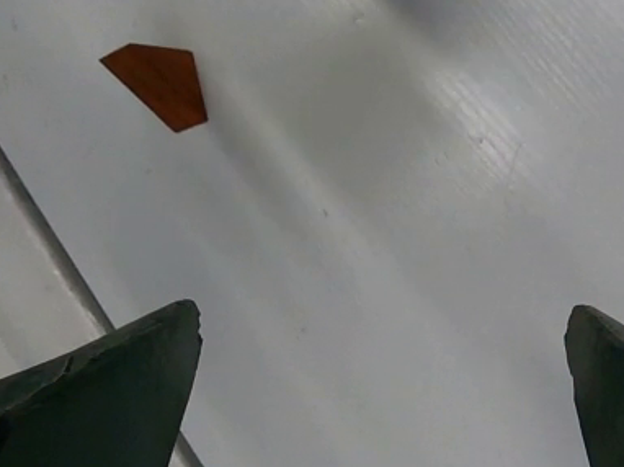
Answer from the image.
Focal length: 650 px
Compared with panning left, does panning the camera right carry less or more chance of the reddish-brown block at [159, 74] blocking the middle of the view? less
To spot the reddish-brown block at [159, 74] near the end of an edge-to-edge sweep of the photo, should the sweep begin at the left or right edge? right
